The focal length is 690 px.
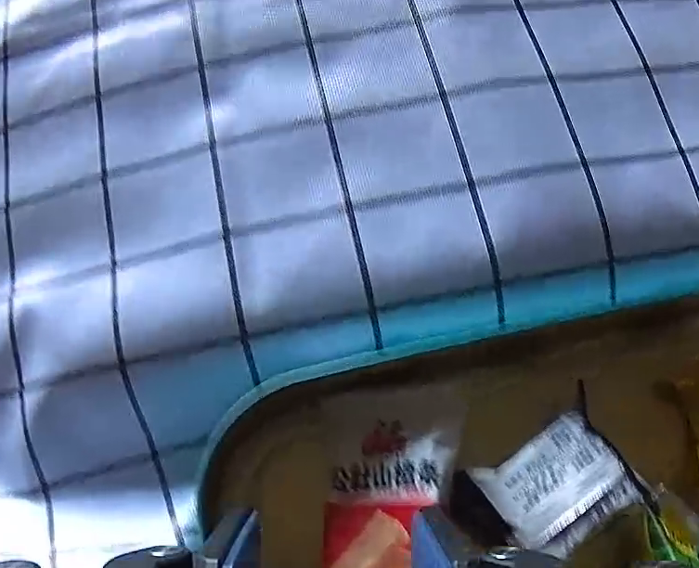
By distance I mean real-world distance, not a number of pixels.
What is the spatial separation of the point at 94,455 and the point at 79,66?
0.151 meters

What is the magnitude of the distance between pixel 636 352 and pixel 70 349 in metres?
0.195

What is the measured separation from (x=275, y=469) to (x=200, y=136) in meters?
0.118

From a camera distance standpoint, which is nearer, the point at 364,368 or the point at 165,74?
the point at 364,368

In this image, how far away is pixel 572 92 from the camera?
0.781 feet

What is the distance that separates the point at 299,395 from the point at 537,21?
16.6cm

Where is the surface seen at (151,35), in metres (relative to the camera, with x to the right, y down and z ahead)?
(-0.077, -0.099, 0.255)

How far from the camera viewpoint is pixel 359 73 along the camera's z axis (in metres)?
0.244

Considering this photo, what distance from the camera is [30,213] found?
9.34 inches

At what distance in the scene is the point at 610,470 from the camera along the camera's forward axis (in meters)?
0.201

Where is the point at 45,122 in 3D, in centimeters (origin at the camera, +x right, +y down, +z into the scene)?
(-11.8, -6.5, 24.7)

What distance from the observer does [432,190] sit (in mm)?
229

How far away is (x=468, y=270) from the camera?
0.725 ft

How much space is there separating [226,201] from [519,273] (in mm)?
100

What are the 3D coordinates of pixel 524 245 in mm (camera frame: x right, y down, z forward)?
(57, -13, 222)

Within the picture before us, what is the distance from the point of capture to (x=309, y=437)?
0.729 feet

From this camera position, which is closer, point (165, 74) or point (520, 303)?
point (520, 303)

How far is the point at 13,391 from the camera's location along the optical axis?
21.9 cm

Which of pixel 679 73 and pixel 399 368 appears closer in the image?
pixel 399 368

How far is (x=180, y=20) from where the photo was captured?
0.256m

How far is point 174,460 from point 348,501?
0.059m
